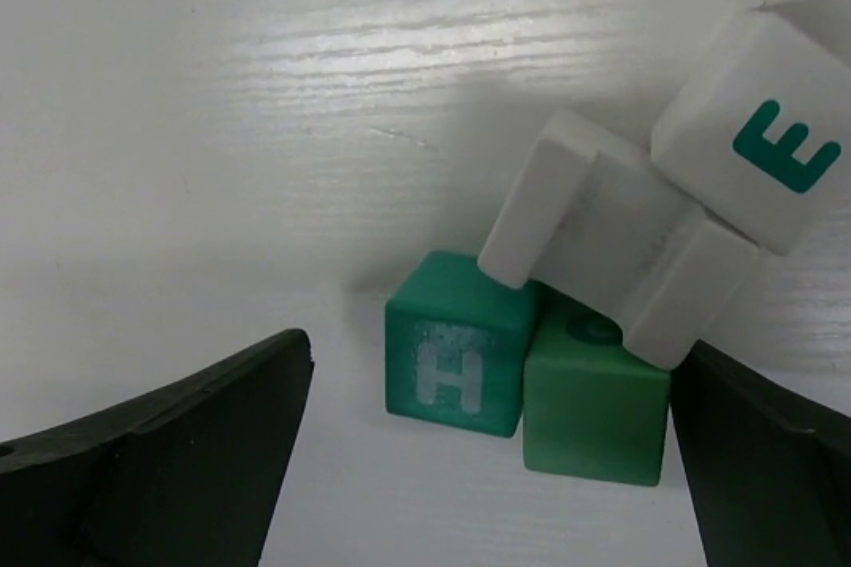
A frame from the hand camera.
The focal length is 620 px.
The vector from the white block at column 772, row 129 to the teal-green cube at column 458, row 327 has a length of 2.7 inches.
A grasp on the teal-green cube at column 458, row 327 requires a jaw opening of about 1.2 inches.
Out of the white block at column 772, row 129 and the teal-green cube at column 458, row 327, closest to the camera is the white block.
